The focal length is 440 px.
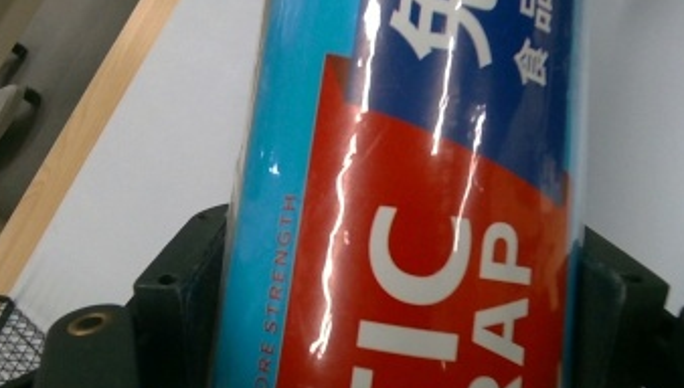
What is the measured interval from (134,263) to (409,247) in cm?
29.3

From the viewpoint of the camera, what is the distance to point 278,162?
68 millimetres

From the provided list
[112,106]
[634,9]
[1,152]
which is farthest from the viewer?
[1,152]

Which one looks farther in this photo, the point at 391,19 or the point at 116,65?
the point at 116,65

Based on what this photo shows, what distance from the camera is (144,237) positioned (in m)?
0.312

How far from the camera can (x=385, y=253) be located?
6.2 cm

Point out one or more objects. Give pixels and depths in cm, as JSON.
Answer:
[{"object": "tube", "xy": [409, 227], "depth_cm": 6.2}]

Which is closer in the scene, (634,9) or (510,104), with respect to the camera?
(510,104)

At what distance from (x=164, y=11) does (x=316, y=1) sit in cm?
43.3

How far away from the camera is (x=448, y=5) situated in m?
0.066

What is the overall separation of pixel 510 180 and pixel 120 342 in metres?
0.062

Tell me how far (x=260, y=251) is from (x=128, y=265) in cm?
28.2

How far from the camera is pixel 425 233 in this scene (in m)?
0.062

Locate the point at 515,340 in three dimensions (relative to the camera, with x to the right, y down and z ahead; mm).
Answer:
(25, 22, 64)

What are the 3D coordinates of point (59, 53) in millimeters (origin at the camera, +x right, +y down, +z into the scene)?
(-1051, -524, 1615)

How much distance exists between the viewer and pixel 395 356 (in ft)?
0.198

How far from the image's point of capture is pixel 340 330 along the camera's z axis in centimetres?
6.1

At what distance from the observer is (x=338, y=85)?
0.066 m
